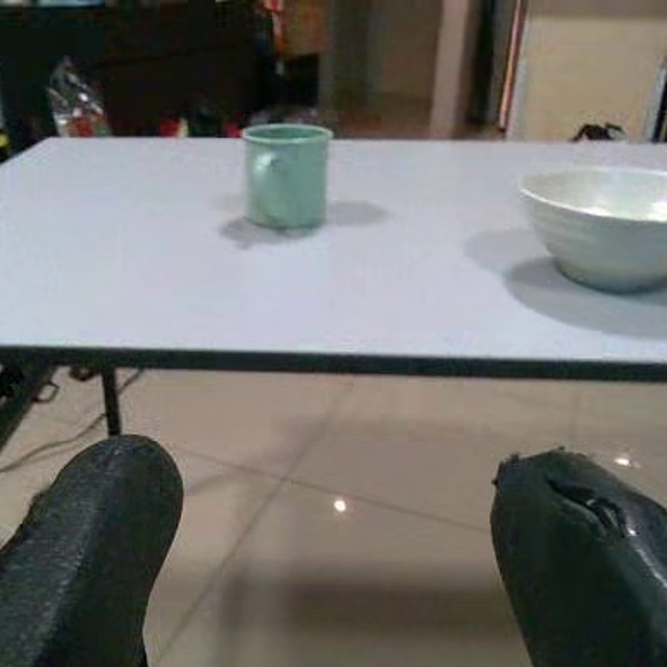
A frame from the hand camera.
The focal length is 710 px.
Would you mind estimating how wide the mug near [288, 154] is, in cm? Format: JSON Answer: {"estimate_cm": 6.8}
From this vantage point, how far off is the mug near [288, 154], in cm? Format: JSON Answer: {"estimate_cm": 56.2}
